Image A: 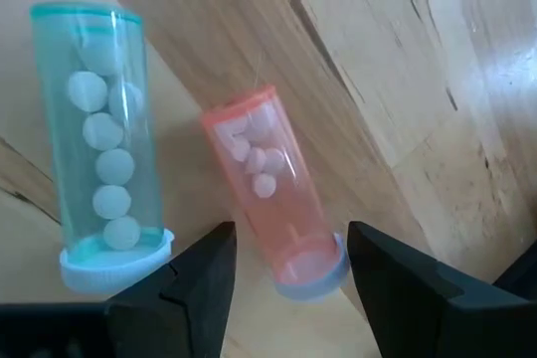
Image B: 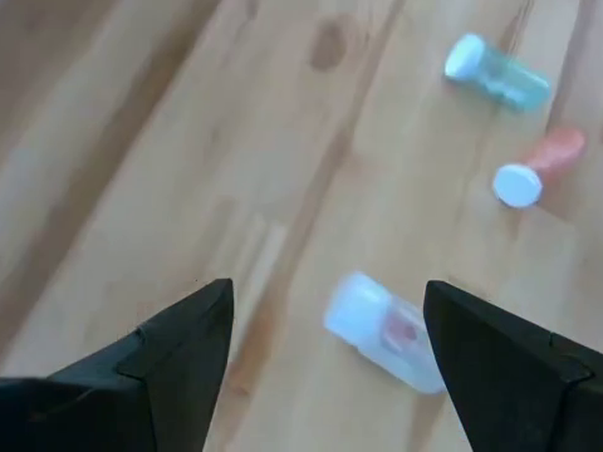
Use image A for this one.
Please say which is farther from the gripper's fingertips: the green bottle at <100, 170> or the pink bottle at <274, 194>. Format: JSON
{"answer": "green bottle"}
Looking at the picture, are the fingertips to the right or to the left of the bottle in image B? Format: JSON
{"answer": "left"}
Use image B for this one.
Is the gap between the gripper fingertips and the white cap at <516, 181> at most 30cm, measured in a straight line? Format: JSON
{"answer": true}
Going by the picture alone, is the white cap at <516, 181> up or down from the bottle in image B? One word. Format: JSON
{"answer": "down"}
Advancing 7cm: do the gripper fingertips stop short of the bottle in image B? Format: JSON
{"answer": true}
